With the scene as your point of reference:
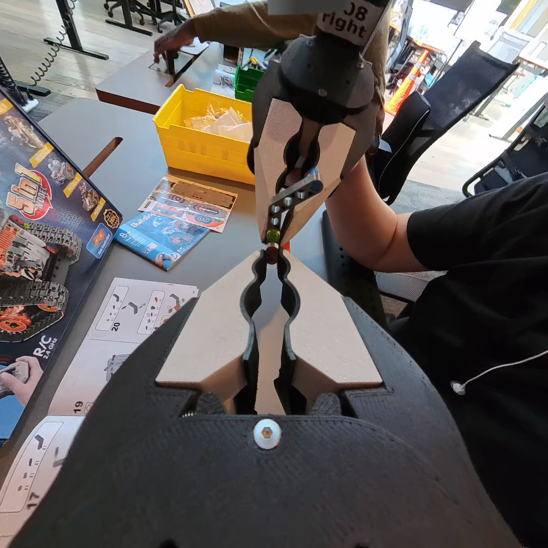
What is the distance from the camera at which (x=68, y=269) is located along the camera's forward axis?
0.965 ft

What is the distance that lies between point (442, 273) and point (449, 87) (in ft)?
2.67

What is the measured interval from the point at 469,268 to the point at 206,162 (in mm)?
525

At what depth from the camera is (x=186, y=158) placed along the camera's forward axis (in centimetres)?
51.4

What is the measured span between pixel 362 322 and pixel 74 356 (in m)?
0.36

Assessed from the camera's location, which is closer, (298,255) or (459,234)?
(459,234)

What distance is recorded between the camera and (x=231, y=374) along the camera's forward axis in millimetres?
68

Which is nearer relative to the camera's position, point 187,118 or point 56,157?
point 56,157

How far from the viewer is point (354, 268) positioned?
17.97 inches

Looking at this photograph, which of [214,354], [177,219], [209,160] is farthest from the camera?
[209,160]

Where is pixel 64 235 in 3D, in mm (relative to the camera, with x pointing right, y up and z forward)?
(-267, 49, 294)

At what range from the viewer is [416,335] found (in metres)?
0.36

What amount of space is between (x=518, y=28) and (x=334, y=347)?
706.3 centimetres

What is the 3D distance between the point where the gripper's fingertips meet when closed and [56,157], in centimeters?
34.3

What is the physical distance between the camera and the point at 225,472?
45 millimetres

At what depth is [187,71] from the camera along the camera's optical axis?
2.895 feet

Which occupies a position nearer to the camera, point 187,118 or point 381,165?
point 187,118

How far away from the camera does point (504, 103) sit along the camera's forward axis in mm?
4124

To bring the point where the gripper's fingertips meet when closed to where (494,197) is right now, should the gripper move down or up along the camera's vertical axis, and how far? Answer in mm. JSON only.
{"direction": "up", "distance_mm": 87}

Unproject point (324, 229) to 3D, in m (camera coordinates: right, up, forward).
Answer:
(0.115, 0.101, 0.520)

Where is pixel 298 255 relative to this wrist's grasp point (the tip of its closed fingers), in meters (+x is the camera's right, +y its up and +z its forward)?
(0.052, 0.025, 0.319)

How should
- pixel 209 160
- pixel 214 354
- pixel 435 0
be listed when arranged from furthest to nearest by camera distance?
pixel 435 0 > pixel 209 160 > pixel 214 354

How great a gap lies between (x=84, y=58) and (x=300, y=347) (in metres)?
3.66

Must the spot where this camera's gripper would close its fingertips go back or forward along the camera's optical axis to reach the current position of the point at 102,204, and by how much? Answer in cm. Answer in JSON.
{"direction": "forward", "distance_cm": 20.3}

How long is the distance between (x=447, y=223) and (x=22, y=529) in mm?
435

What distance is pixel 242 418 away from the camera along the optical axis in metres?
0.05

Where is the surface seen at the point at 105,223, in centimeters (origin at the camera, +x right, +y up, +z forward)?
(-26.2, 7.8, 35.7)
